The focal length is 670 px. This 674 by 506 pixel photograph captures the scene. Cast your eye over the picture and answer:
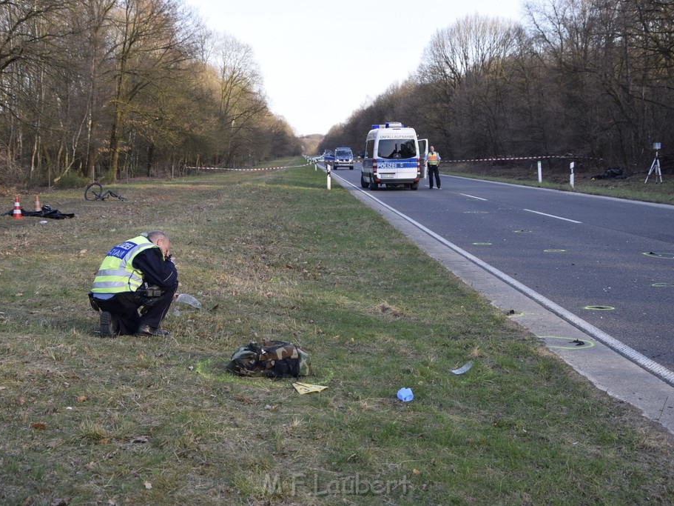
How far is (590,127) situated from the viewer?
1615 inches

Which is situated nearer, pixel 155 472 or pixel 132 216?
pixel 155 472

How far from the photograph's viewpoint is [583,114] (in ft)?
137

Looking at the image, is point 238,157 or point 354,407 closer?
point 354,407

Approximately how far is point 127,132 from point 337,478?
143 feet

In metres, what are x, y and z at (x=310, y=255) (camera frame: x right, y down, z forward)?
(-0.47, 0.04, 11.74)

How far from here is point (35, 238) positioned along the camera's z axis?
45.0ft

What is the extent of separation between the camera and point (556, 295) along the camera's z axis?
8223 millimetres

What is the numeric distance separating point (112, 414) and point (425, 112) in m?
74.3

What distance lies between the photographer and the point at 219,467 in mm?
3727

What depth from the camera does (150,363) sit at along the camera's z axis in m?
5.48

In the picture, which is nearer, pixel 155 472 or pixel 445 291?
pixel 155 472

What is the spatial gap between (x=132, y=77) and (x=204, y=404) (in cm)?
3780

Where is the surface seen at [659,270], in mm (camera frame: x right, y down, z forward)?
(4608, 254, 9609)

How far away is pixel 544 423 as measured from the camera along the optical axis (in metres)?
4.39

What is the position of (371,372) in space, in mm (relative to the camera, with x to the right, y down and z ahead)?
(280, 961, 5422)

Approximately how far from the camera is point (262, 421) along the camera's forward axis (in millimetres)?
4382

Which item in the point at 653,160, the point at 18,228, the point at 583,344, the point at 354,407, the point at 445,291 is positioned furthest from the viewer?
the point at 653,160

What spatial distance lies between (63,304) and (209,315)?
68.1 inches

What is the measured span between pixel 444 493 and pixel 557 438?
105 cm

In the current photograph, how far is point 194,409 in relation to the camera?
4.51 metres

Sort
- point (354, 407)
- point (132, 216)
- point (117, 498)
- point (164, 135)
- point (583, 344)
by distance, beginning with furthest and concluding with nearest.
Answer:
point (164, 135)
point (132, 216)
point (583, 344)
point (354, 407)
point (117, 498)

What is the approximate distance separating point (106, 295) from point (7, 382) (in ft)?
4.64
